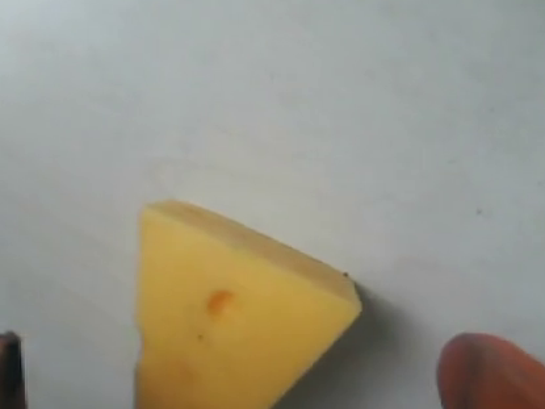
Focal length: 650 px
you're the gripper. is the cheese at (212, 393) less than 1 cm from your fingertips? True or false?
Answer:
False.
